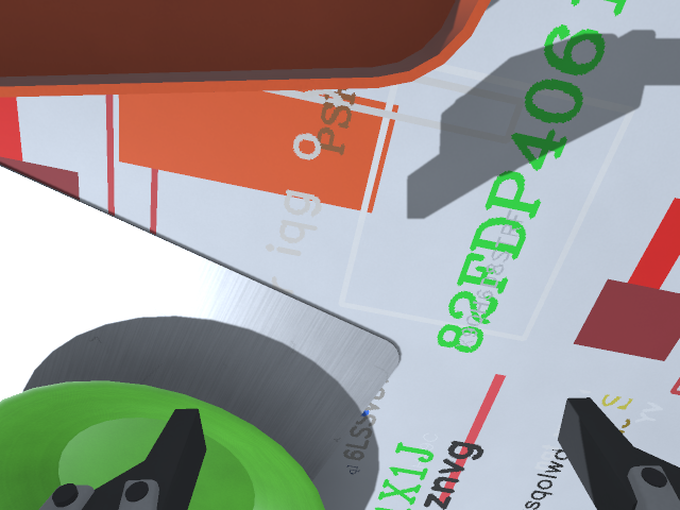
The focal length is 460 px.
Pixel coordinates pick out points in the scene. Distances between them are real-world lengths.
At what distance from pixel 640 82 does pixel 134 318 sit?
196 millimetres

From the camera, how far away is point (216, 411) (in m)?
0.177

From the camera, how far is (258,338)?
18.8 cm

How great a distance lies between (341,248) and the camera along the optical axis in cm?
17.0

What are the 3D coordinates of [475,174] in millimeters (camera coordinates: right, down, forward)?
(46, -27, 156)

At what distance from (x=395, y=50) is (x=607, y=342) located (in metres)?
0.140

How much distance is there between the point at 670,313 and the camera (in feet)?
0.585

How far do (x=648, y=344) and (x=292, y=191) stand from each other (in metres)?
0.153

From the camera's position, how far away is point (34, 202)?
0.540ft

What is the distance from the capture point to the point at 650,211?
16.0 centimetres

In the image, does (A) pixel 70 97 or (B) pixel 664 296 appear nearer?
(A) pixel 70 97

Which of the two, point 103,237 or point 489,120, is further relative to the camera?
point 103,237

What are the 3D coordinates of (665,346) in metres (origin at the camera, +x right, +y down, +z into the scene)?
(0.130, 0.037, 0.185)

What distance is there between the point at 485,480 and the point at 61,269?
0.684 ft

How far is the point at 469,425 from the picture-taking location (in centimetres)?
20.7

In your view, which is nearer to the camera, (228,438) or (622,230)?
(622,230)

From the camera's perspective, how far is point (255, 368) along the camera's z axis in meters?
0.195

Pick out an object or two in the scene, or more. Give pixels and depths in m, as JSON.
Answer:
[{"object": "plate", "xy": [122, 437], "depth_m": 0.209}]
